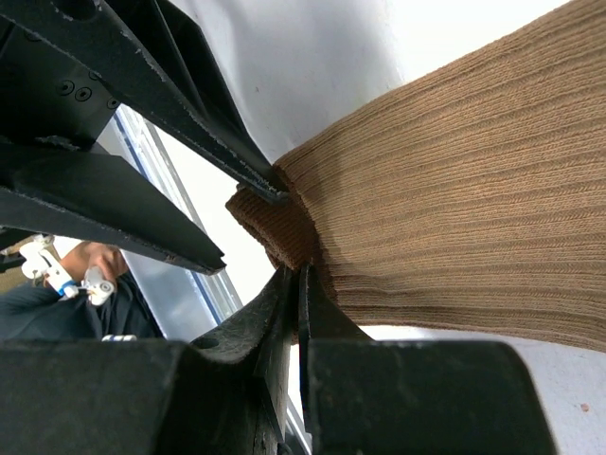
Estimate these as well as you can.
<question>How far is the surface at column 533, row 198 from me, looking through this camera?
1. 1.2cm
2. 4.6cm
3. 2.3cm
4. 8.9cm</question>
<answer>4.</answer>
<question>What distance separates the surface at column 280, row 280 from the camera?
1. 12.3cm
2. 25.0cm</question>
<answer>1.</answer>
<question>For the surface at column 341, row 182 and the surface at column 549, row 107, how much farther from the camera is the first?
1. 10.9cm
2. 5.3cm
3. 2.6cm</question>
<answer>2.</answer>
<question>How far is the surface at column 468, row 23 located from the surface at column 280, row 280?
1. 8.9cm
2. 60.4cm
3. 31.9cm
4. 16.9cm</question>
<answer>1.</answer>
<question>depth of the surface at column 339, row 227
1. 14.0cm
2. 74.0cm
3. 42.5cm
4. 24.4cm</question>
<answer>1.</answer>
<question>What's the depth of the surface at column 461, row 275 in this frame?
1. 5.9cm
2. 20.7cm
3. 11.1cm
4. 38.6cm</question>
<answer>3.</answer>
<question>Work out how far the surface at column 468, row 23 is from the camera's viewpoint.
1. 5.2cm
2. 8.9cm</question>
<answer>2.</answer>
